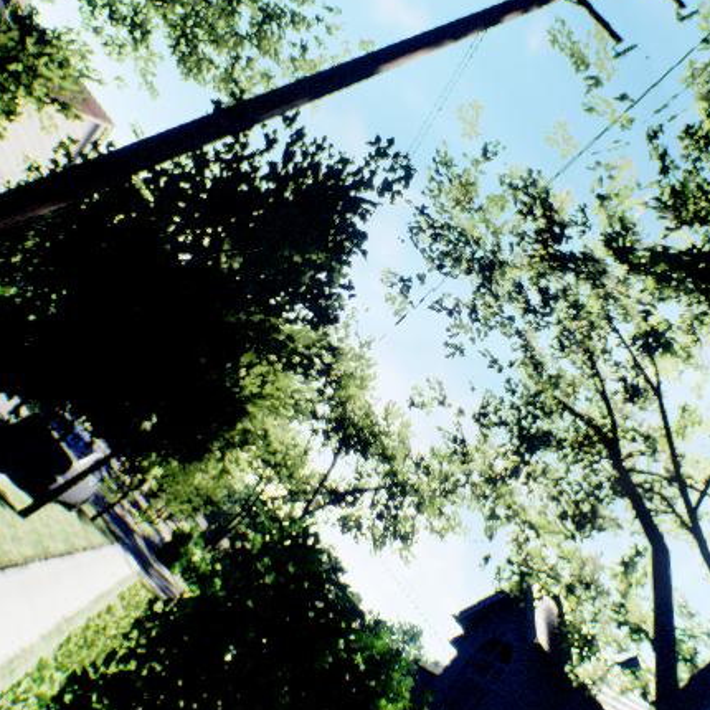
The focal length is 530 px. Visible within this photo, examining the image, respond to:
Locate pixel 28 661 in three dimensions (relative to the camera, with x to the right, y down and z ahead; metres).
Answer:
(-4.14, 3.84, 7.68)

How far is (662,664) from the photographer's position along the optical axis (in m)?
7.82

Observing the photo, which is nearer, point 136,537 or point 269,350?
point 269,350

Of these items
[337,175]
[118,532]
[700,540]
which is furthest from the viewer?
[118,532]

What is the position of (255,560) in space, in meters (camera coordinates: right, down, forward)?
(-0.97, 2.00, 5.68)

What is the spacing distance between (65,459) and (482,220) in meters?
11.7

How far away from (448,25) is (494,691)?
56.6ft

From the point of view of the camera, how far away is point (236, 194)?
611 centimetres

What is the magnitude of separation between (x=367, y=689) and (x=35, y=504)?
9.44 m

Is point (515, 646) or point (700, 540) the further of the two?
point (515, 646)

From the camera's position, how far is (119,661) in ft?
17.6

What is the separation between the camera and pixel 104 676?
17.2 feet

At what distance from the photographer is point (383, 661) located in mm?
5031

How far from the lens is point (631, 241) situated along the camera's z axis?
26.5ft

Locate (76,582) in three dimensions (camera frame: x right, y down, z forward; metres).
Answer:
(-5.80, 4.65, 12.33)

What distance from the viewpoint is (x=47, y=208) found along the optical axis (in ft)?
11.9

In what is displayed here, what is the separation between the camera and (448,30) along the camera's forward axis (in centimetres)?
502

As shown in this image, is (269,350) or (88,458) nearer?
(269,350)

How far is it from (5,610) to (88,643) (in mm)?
3112

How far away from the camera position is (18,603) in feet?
28.2

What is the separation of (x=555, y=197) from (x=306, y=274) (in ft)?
20.9

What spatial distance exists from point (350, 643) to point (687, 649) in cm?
649

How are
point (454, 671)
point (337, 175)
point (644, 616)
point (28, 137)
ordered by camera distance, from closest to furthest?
point (337, 175) → point (644, 616) → point (454, 671) → point (28, 137)
